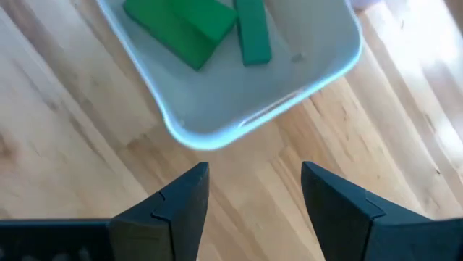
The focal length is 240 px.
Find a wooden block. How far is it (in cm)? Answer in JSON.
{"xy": [253, 31], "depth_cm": 20.8}
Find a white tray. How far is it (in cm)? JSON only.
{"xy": [218, 101], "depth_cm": 21.8}
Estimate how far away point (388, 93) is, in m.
0.263
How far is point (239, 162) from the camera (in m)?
0.225
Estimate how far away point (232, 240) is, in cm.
22.3
